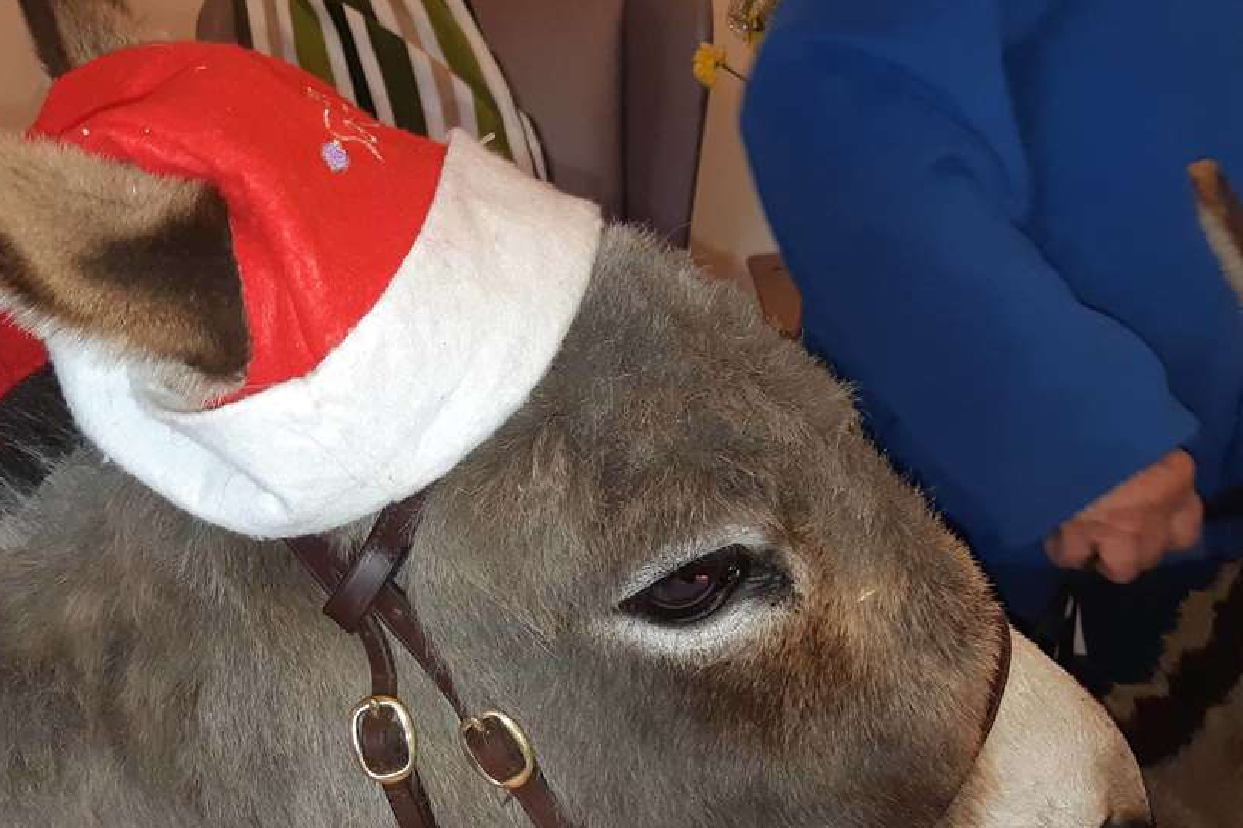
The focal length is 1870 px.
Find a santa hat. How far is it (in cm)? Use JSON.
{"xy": [324, 292], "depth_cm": 75.1}
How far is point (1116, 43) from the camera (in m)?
1.161
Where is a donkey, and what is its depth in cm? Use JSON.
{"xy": [192, 698], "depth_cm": 86.6}
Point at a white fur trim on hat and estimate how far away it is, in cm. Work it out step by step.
Position in the image: (373, 376)
Edges: (157, 491), (598, 239)
Span in the image = √((598 - 157)² + (491 - 239)²) = 508 px
Physical span ≈ 21.8 cm
Distance = focal length · physical span / span in the image = 1870 · 21.8 / 508 = 80.2 cm
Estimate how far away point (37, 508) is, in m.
0.901
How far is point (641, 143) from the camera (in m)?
2.306
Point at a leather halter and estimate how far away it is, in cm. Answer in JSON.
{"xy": [482, 732], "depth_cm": 86.4}
